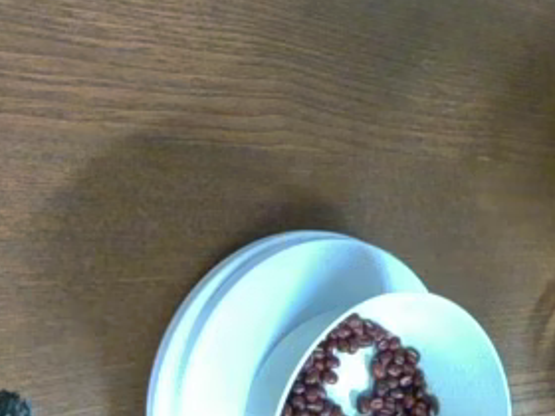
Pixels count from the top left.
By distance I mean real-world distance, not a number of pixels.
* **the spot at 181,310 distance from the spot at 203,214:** 1.8 in
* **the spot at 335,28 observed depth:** 13.6 in
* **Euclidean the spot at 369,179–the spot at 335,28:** 3.3 in
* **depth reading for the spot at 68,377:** 10.6 in
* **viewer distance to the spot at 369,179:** 13.7 in
